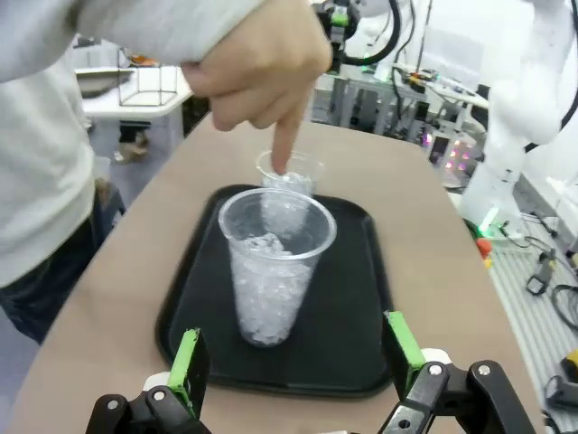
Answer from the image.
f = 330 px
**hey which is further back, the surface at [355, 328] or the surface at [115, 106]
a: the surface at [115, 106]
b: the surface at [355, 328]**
a

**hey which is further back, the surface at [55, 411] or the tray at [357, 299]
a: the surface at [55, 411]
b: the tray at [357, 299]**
b

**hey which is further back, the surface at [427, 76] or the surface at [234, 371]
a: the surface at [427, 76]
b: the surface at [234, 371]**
a

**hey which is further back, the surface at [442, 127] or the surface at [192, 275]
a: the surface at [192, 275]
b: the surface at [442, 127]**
b

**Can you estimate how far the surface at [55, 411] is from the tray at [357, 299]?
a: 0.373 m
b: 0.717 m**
a

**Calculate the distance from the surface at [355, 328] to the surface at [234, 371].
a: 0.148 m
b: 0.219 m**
a

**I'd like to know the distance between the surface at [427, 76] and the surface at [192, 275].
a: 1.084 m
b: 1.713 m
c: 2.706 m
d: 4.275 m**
c

